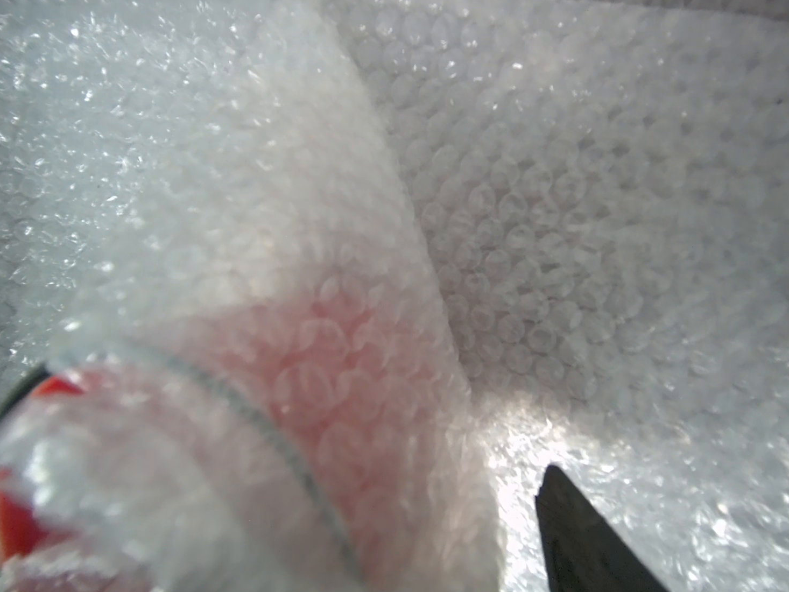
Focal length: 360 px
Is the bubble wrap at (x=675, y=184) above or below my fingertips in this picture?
above
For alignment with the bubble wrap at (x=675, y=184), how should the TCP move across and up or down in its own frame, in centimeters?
7.7 to the right, then 6.2 up
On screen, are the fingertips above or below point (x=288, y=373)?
below
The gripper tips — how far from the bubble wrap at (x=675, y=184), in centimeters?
11.1
